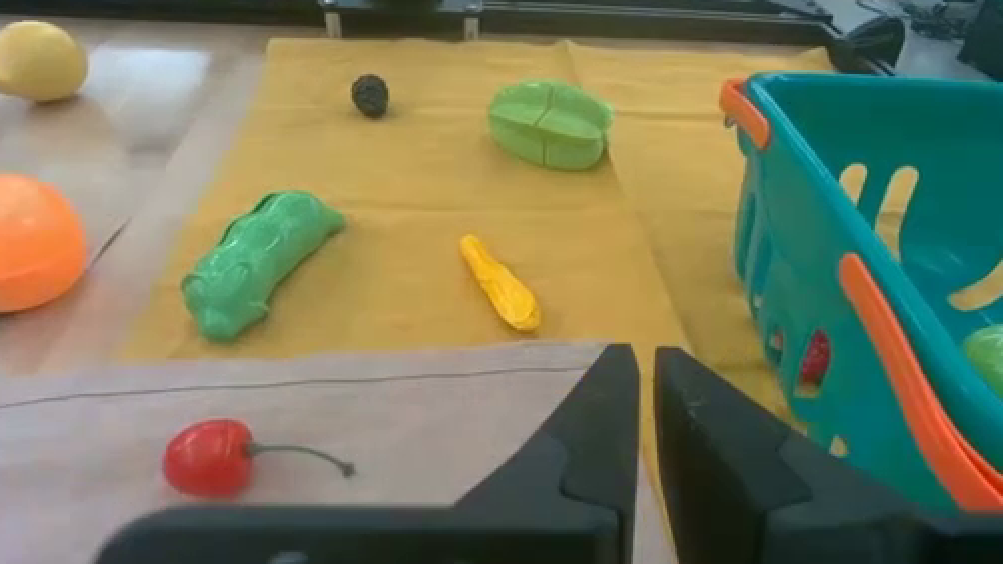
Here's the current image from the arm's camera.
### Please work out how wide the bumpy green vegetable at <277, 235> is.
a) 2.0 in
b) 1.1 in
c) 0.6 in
b

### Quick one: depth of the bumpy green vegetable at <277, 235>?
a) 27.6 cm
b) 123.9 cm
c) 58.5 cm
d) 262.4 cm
a

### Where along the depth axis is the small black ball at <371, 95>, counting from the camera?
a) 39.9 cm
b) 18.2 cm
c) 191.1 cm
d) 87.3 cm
a

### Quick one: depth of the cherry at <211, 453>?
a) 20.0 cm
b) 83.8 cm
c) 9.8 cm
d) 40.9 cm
a

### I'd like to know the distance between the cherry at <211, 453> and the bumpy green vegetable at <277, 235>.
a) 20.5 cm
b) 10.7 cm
b

